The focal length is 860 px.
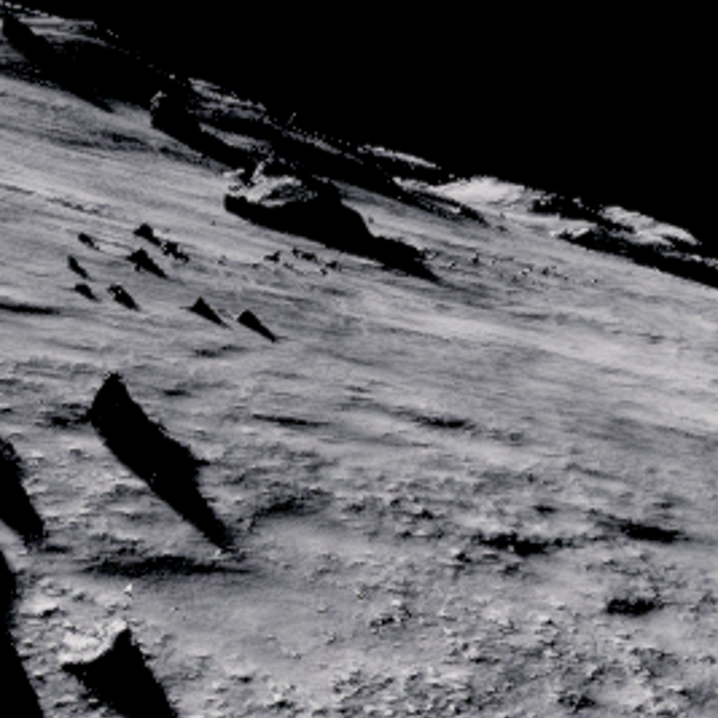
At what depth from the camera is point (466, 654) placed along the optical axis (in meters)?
5.51

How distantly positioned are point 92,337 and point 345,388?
10.8 ft

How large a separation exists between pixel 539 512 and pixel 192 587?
449 centimetres

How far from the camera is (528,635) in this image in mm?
6006

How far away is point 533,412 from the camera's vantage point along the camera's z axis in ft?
44.2

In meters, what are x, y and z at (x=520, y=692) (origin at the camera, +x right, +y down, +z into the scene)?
(1.03, 2.12, 5.22)

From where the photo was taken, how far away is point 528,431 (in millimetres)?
12156

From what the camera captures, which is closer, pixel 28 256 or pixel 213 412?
pixel 213 412

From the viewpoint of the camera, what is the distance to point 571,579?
286 inches

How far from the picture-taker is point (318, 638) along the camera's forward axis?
5.22m

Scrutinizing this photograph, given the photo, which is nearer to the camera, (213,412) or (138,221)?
(213,412)

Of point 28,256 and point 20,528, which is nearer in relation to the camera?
point 20,528

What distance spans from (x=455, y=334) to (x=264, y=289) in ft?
14.5

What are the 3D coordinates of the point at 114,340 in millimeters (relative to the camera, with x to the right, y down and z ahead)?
(-2984, -177, 10751)

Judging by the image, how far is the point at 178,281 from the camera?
15.9 metres

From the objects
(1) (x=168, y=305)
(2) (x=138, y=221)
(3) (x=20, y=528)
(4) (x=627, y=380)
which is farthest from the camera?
(2) (x=138, y=221)

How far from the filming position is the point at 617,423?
47.5 ft

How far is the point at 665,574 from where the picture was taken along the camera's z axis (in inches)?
316

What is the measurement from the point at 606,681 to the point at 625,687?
14cm

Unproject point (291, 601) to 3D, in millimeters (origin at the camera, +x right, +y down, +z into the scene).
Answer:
(-436, 1624, 5595)

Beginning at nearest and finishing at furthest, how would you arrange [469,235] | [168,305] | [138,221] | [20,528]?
[20,528] → [168,305] → [138,221] → [469,235]

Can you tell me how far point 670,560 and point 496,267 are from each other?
34.8 metres

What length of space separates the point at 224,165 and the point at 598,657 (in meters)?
54.7
